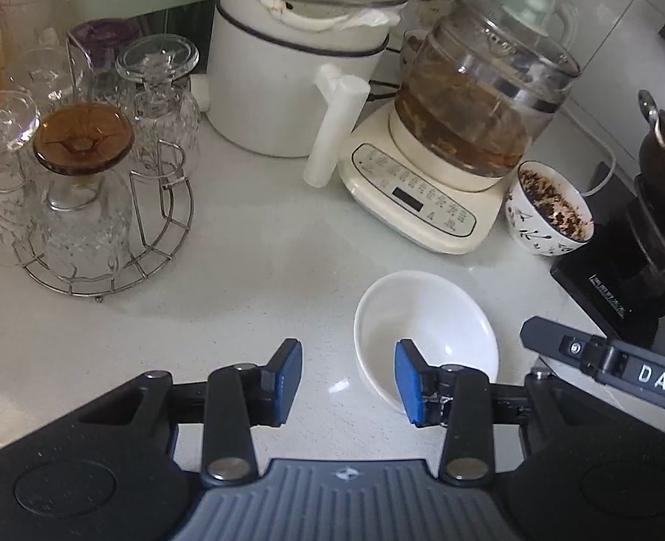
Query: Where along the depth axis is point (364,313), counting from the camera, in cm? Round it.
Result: 29 cm
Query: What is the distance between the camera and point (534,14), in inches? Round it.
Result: 11 in
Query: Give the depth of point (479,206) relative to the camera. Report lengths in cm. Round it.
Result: 41 cm
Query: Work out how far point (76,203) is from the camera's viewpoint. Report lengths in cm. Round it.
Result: 20 cm
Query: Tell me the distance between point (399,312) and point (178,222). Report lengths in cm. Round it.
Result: 20 cm
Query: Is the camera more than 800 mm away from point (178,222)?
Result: no
